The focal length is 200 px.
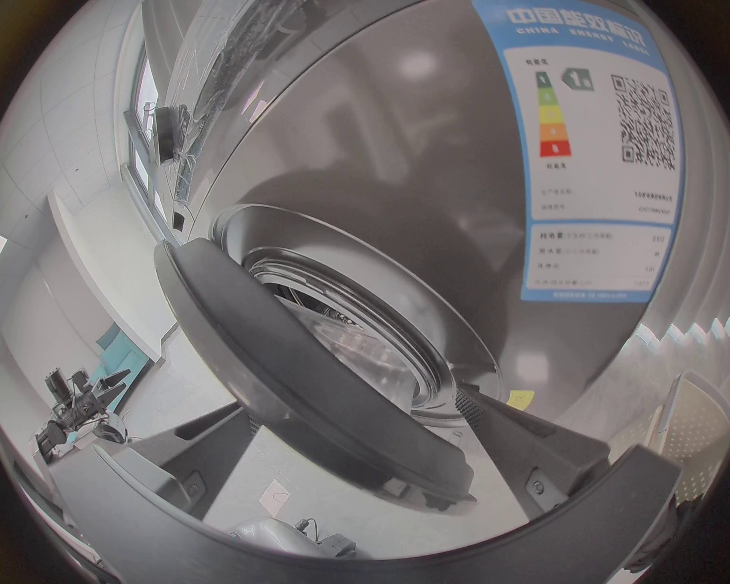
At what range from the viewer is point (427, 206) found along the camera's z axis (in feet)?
0.220

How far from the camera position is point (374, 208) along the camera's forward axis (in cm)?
7.8

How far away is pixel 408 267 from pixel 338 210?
4.2cm

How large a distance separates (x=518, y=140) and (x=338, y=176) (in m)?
0.066

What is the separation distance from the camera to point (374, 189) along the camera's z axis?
0.072 meters

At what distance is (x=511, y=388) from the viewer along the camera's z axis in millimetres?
114

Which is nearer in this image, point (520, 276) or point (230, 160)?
point (520, 276)

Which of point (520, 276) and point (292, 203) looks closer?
point (520, 276)

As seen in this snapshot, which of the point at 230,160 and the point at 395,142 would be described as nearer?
the point at 395,142

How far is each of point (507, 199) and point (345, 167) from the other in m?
0.060

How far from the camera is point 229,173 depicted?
0.332ft

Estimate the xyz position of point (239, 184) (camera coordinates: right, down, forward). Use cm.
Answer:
(-8.1, -6.9, 10.4)

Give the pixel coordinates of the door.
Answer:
[304, 380]

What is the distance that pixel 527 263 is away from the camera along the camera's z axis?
6.0 cm

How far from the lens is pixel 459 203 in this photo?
61 mm

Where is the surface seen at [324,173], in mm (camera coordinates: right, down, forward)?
(-17, -51, 76)

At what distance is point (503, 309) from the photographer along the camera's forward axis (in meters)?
0.079
